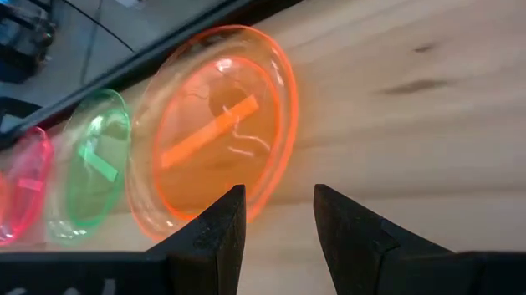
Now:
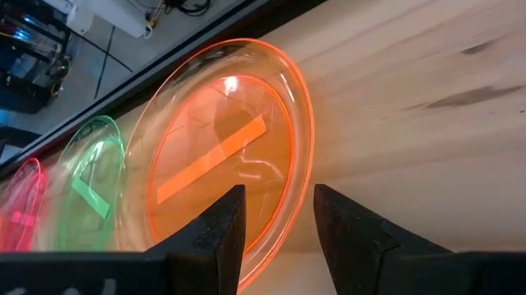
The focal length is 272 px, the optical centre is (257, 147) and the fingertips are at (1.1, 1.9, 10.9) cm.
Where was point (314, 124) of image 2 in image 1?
[297, 104]
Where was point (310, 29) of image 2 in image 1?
[296, 21]
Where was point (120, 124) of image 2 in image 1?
[125, 97]
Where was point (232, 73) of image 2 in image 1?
[228, 55]
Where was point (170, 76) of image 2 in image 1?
[172, 56]
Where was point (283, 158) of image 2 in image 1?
[271, 133]
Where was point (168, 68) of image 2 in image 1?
[170, 49]
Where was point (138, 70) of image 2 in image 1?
[140, 48]
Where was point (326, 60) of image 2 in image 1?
[309, 49]
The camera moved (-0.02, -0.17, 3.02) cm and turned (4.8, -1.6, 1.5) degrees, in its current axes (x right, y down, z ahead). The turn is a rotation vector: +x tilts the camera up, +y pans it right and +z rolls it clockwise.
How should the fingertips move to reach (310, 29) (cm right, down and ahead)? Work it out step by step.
Match in image 1: (296, 21)
Lens distortion: small
Corrected for the turn = (296, 21) rotated by (-4.8, 1.6, -1.5) degrees = (299, 46)
Parallax in y = 46 - 29 = 17 px
Pixels from centre = 46 - 147 = -101 px
Depth = (focal length * move down - pixels from centre * move ahead) / parallax = (272 * (-0.17) - (-101) * 3.02) / 17 = (-46.24 - (-305.02)) / 17 = 258.78 / 17 = 15.2 cm
Right of the camera = (x - centre x) * depth / focal length = (310 - 257) * 15.2 / 272 = 3.0 cm
Down from the camera = (y - centre y) * depth / focal length = (29 - 147) * 15.2 / 272 = -6.6 cm
From the fingertips = (right, down, depth) - fingertips = (3.0, -6.6, 15.2) - (1.1, 1.9, 10.9) = (1.9, -8.5, 4.3) cm
Between the fingers? no
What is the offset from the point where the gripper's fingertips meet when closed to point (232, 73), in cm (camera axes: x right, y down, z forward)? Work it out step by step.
Match in image 1: (228, 55)
Lens distortion: small
Corrected for the turn = (228, 55) rotated by (-4.8, 1.6, -1.5) degrees = (234, 81)
Parallax in y = 81 - 73 = 8 px, too small to triangulate
Depth ~ 18.2 cm
Right of the camera = (x - centre x) * depth / focal length = (232 - 257) * 18.2 / 272 = -1.7 cm
Down from the camera = (y - centre y) * depth / focal length = (73 - 147) * 18.2 / 272 = -5.0 cm
From the fingertips = (right, down, depth) - fingertips = (-1.7, -5.0, 18.2) - (1.1, 1.9, 10.9) = (-2.8, -6.9, 7.3) cm
Between the fingers? no
